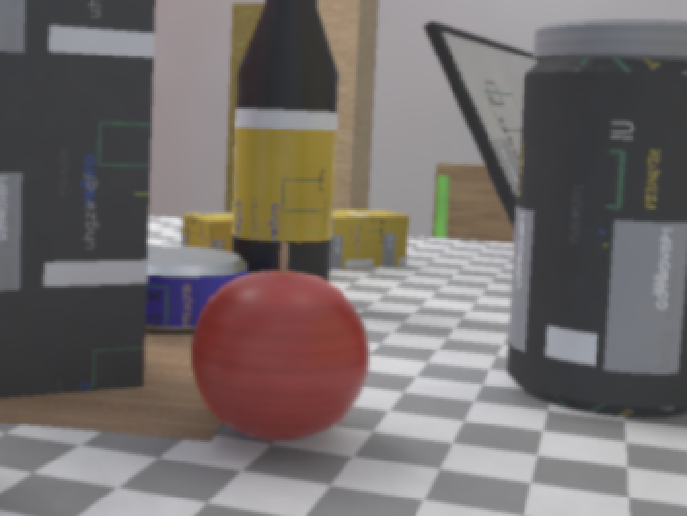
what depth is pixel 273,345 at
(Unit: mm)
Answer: Approximately 321 millimetres
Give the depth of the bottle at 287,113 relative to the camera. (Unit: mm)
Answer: Approximately 566 millimetres
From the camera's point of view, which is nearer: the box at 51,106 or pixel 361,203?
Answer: The box at 51,106
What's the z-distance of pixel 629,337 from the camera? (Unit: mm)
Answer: Approximately 394 millimetres
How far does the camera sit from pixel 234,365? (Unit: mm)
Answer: Approximately 323 millimetres
